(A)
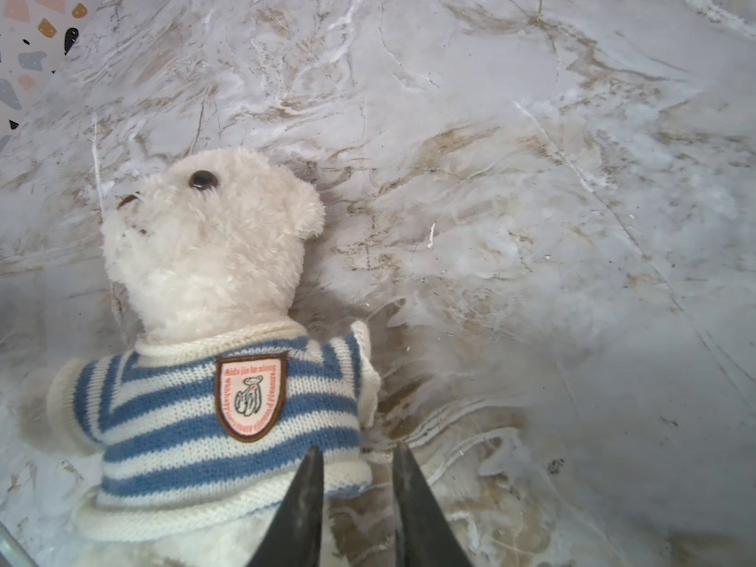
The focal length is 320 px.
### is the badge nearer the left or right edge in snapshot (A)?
left

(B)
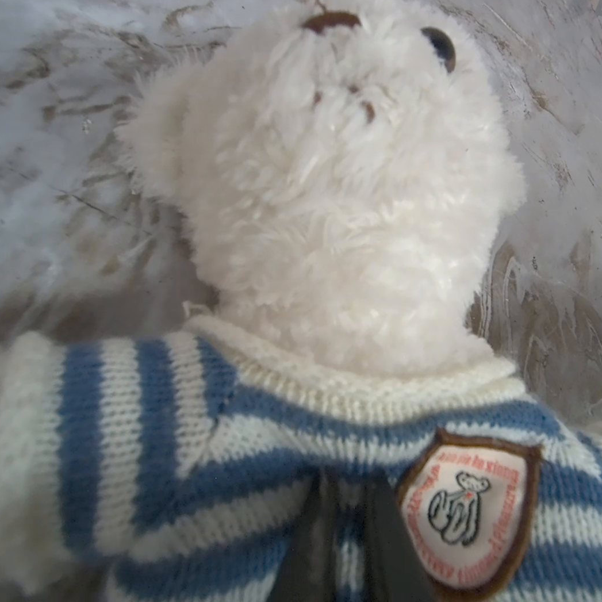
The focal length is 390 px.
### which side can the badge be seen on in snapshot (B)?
right

